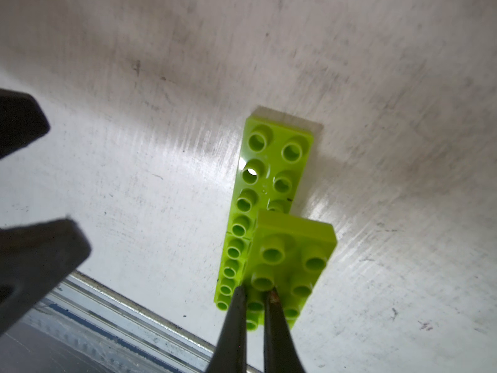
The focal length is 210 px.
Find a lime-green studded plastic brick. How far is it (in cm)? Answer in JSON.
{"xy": [293, 243], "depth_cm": 8.1}
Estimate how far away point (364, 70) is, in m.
0.090
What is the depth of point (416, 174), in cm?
10.3
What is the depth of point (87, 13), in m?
0.099
